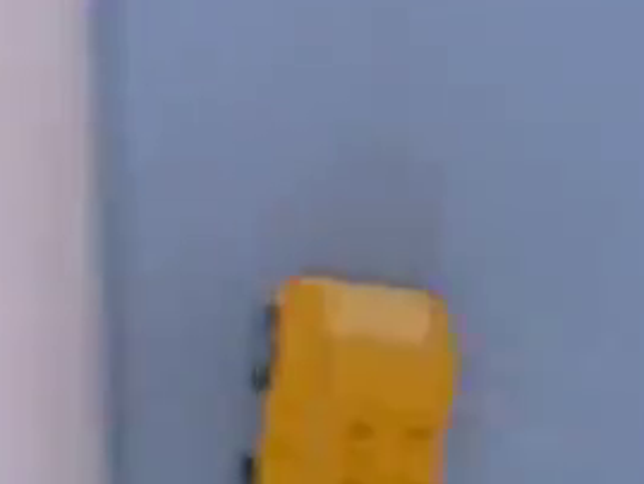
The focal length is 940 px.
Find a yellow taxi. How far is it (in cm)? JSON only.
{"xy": [350, 444], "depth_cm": 26.4}
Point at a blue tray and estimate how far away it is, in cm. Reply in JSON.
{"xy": [609, 56], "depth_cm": 33.7}
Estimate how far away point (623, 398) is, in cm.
32.6
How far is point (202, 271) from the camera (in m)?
0.32
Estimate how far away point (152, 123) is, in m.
0.32
